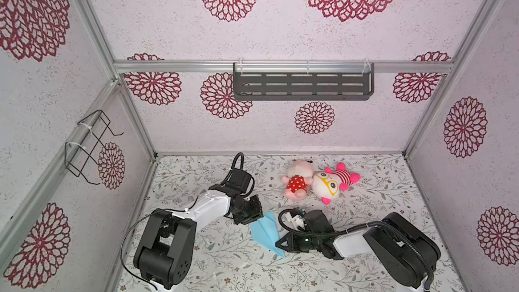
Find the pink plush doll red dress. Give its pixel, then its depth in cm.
(300, 173), 108.2 cm
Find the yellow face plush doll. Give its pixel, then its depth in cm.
(327, 184), 102.6 cm
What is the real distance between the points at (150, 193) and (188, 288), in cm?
44.6
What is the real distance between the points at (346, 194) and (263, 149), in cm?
43.3
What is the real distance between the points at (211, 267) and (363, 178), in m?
0.709
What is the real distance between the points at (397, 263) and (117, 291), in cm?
82.8
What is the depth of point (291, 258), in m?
0.924
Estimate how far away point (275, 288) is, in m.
0.858
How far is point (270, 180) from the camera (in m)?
1.143
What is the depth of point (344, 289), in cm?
85.9
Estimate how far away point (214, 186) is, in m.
0.737
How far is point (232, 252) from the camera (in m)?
0.938
